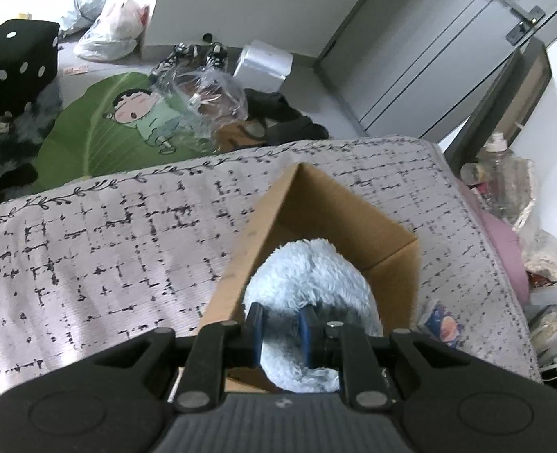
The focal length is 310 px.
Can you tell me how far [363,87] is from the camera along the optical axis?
4.310ft

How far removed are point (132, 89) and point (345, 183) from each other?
0.898 metres

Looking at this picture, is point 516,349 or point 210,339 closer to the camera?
point 210,339

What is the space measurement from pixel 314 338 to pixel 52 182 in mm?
851

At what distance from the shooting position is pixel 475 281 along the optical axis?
0.466 metres

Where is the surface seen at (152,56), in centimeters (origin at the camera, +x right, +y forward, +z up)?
(-50.9, 102.3, 69.2)

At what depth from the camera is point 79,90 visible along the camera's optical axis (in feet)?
2.719

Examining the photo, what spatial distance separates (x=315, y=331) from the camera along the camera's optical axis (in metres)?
0.106

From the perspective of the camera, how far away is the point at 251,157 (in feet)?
1.231

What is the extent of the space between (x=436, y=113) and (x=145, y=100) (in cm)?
110.6

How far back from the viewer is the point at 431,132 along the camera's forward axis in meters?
1.102

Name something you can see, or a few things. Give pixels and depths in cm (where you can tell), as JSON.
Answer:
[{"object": "black dice stool", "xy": [12, 66]}, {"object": "open cardboard box", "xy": [270, 218]}, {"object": "fluffy grey-blue plush toy", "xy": [311, 275], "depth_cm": 15.2}, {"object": "patterned bedspread", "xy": [82, 251], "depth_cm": 23.8}, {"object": "green leaf mat", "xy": [123, 128], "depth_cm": 83.9}]

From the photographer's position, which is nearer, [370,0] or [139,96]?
[139,96]

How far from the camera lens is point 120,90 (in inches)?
35.37

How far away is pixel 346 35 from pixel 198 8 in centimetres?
75.5

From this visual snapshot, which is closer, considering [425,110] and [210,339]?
[210,339]

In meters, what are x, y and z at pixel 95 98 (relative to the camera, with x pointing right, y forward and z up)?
(-0.624, 0.838, 0.442)

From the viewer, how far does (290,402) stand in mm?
58
